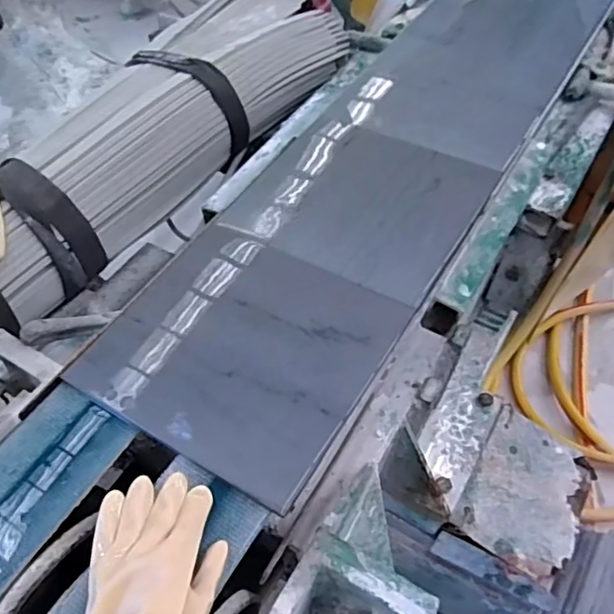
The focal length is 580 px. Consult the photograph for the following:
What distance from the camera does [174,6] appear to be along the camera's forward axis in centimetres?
213.6

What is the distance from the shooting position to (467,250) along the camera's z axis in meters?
0.765

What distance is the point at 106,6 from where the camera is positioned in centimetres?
236.9

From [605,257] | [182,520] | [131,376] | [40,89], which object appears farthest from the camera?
[40,89]

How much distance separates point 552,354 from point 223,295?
44.21 inches

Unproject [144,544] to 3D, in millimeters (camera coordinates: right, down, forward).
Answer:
(-146, 214, 488)

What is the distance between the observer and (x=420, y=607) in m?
0.529

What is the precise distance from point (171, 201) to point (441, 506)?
68.3 centimetres

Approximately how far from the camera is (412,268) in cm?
74.8

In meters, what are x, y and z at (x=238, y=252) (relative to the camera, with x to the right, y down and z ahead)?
(-0.088, -0.067, 0.729)

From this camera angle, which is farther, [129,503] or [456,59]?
[456,59]

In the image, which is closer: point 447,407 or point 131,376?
point 131,376

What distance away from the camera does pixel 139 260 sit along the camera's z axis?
3.962 feet

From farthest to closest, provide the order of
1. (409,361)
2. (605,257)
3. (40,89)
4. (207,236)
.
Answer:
(40,89) → (605,257) → (409,361) → (207,236)

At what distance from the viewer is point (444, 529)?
2.969 feet

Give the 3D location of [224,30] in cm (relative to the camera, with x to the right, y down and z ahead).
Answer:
(-15.7, -50.7, 110.4)

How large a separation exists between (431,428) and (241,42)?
0.759 m

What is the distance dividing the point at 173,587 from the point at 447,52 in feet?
3.051

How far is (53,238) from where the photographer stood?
2.872 feet

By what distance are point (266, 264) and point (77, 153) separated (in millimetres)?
440

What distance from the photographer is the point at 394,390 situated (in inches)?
31.75

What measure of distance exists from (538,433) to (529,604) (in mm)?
276

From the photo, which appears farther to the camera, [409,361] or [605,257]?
[605,257]
